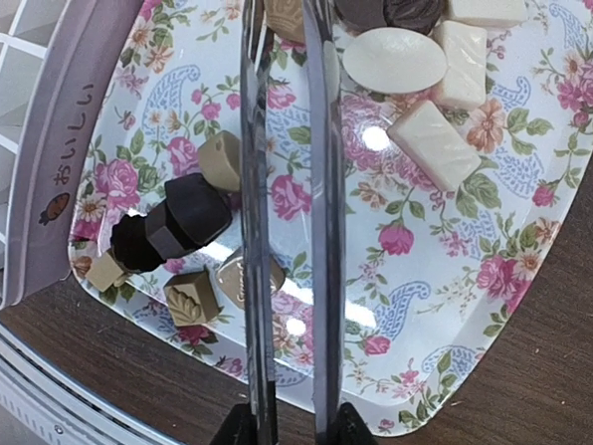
quick one: does the floral tray at (443, 269) move right or left to get to the divided box at (75, 149)?
left

To place the divided box at (75, 149) at the floral tray at (443, 269), would a person move it down or up in the picture?
down

Moving forward 6 inches, would the gripper's fingertips go farther than the floral tray at (443, 269)? True or false?
true

